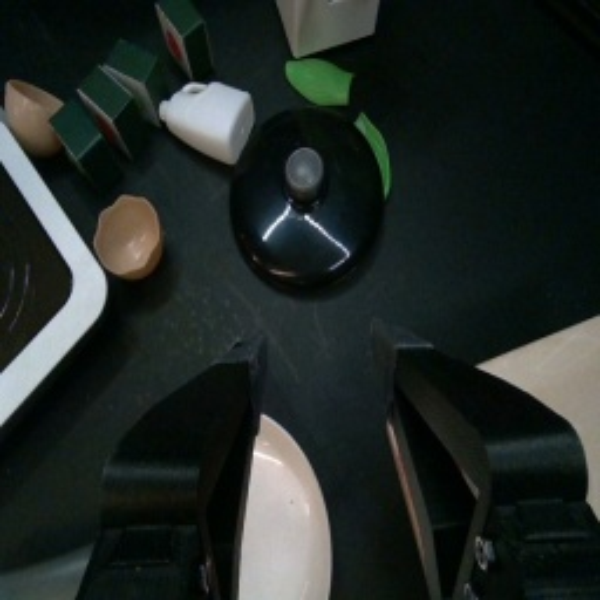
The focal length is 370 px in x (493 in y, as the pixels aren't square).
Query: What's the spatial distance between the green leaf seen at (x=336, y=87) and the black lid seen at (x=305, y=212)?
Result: It's about 9.4 cm.
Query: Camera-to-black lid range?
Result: Close to 25.0 cm.
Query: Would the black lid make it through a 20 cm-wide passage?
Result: yes
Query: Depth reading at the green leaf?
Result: It's roughly 29.1 cm from the lens.
